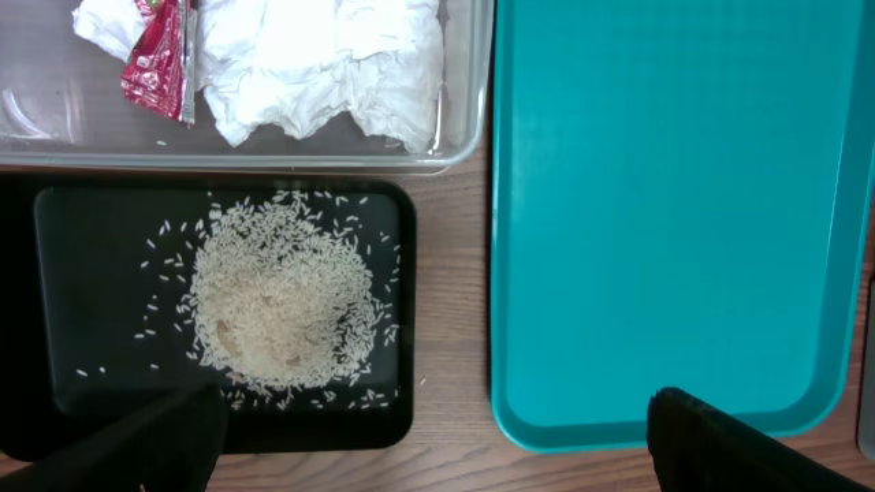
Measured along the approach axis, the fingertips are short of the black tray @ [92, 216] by 21 cm.
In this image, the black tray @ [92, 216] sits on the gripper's left.
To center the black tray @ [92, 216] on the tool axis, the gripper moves 24 cm to the left and 4 cm down.
